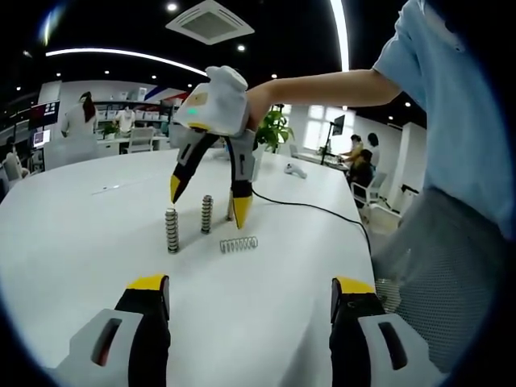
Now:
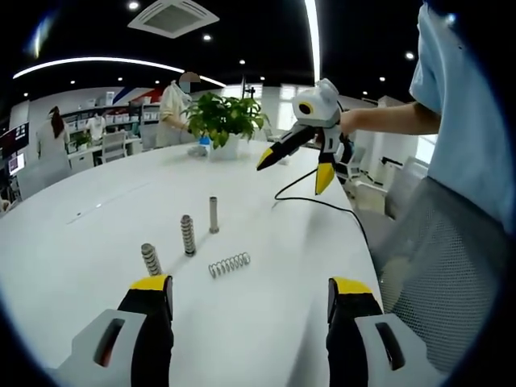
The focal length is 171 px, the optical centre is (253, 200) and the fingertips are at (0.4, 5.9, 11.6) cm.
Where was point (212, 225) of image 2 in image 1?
[228, 213]
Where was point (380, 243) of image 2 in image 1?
[381, 252]
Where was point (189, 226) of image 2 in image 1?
[210, 206]
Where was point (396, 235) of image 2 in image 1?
[397, 244]
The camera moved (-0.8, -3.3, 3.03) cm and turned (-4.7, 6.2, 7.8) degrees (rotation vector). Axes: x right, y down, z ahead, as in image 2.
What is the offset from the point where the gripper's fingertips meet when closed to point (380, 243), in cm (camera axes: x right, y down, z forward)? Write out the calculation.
Same point in image 1: (381, 252)
Lens distortion: too large to triangulate
Depth by eye ≈ 22.4 cm
Right of the camera ≈ 21.4 cm
Down from the camera ≈ 7.4 cm
Offset = (right, down, depth) − fingertips = (21.4, 7.4, 22.4) − (0.4, 5.9, 11.6) = (21.0, 1.5, 10.8) cm
Between the fingers? no
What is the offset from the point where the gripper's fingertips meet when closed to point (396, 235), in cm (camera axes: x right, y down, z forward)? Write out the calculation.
Same point in image 1: (397, 244)
Lens distortion: significant, but it mostly cancels in the depth
Corrected for the turn = (397, 244) rotated by (4.7, -6.2, -7.8) degrees = (370, 210)
Parallax in x = 370 − 396 = -26 px
Pixels from centre = 370 − 253 = 117 px
Depth = (focal length × move right − pixels from centre × move ahead) ÷ parallax = (171 × (-0.8) − 117 × 3.03) ÷ (-26) = (-136.8 − 354.51) ÷ (-26) = -491.31 ÷ (-26) = 18.9 cm
Right of the camera ≈ 21.8 cm
Down from the camera ≈ 5.4 cm
Offset = (right, down, depth) − fingertips = (21.8, 5.4, 18.9) − (0.4, 5.9, 11.6) = (21.4, -0.5, 7.3) cm
Between the fingers? no
